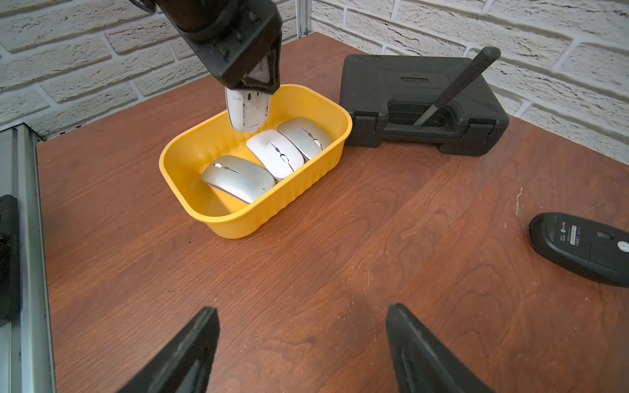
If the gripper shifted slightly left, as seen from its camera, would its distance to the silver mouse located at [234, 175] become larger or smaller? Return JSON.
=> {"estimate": "smaller"}
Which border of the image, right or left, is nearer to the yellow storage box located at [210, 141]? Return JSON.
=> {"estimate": "left"}
